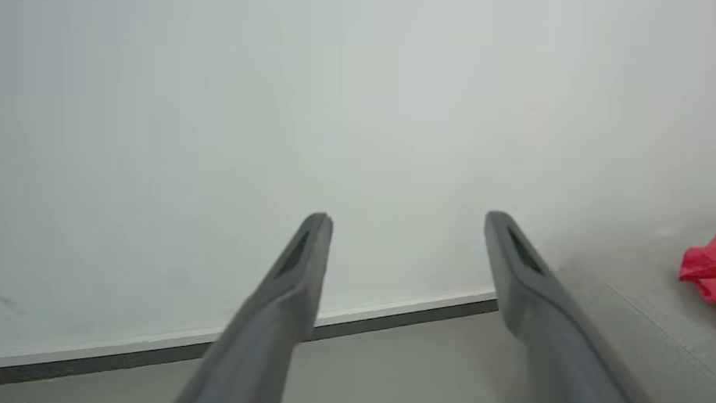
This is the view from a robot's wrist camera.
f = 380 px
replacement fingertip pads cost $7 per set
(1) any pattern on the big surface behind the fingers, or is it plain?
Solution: plain, mostly smooth white
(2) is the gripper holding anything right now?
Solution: no
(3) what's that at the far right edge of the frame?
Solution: crumpled red item, maybe cloth
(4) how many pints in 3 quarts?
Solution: 6 pints
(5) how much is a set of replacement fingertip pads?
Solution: $7
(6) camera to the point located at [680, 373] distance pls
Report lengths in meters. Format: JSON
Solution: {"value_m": 0.418}
